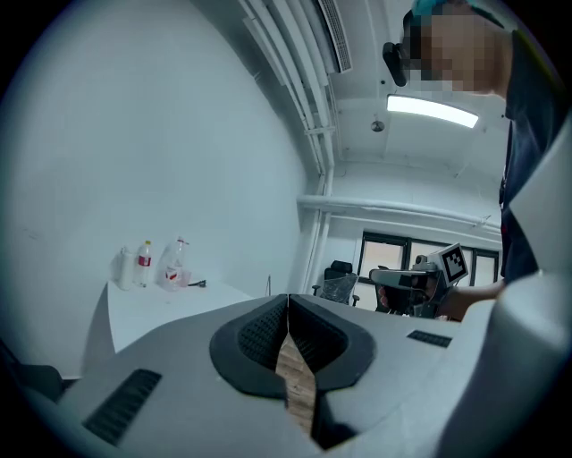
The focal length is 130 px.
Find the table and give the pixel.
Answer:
(156,309)

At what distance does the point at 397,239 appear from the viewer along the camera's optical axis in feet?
7.355

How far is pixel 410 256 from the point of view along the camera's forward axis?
6.887ft

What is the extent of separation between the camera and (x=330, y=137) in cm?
171.7

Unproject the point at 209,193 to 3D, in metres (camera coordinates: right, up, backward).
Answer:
(-0.557, 0.247, -0.867)

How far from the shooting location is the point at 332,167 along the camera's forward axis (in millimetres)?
2248

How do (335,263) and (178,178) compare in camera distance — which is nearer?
(178,178)

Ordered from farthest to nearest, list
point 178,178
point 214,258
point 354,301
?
point 354,301 > point 214,258 > point 178,178

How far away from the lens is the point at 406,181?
2.020 meters

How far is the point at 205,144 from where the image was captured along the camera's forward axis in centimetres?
74.3

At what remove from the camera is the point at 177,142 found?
0.575m

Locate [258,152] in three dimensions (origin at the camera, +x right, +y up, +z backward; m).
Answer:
(-0.297, 0.775, -1.256)

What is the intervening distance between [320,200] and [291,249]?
958 mm

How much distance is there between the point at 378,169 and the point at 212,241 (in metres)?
2.993

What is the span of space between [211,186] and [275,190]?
0.893 meters

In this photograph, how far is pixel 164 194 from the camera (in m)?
0.582

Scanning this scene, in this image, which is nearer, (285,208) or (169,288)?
(169,288)

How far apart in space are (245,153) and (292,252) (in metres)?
1.771
